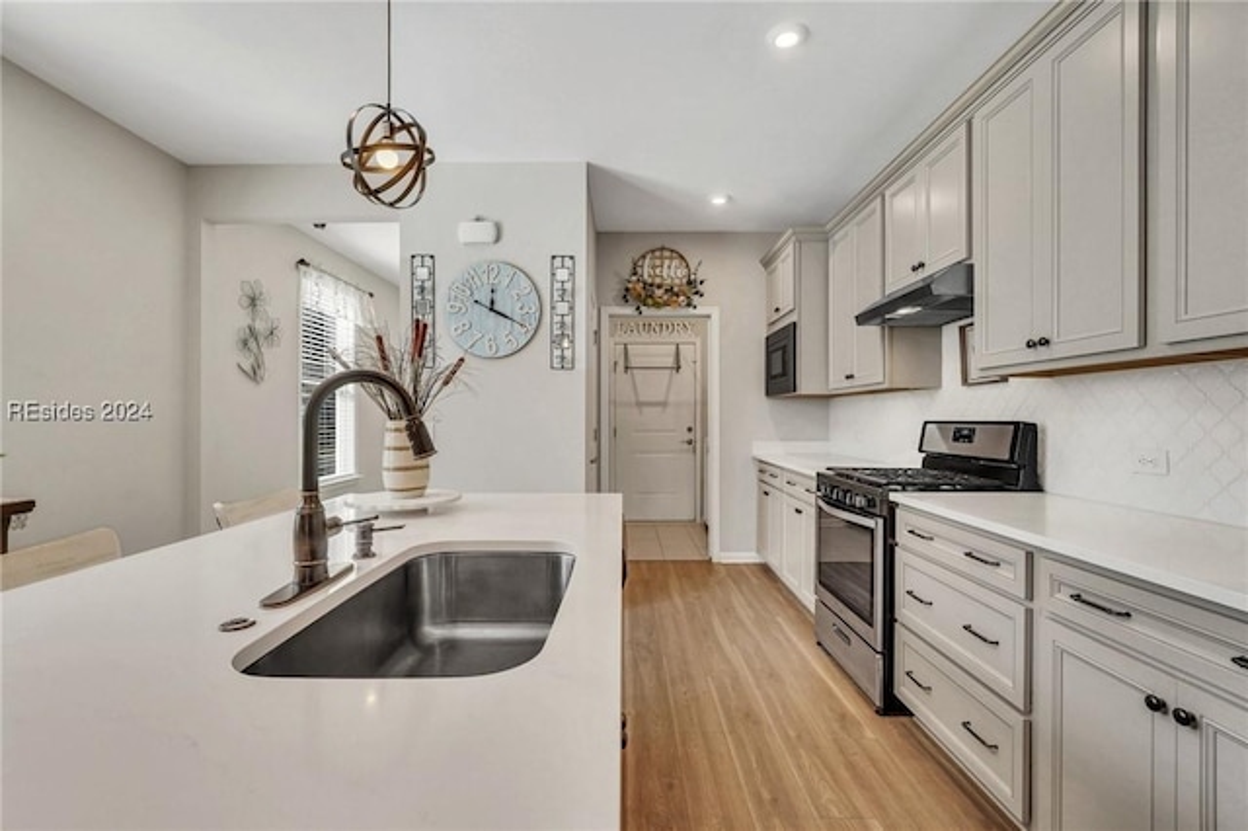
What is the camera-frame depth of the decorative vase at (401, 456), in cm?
159.8
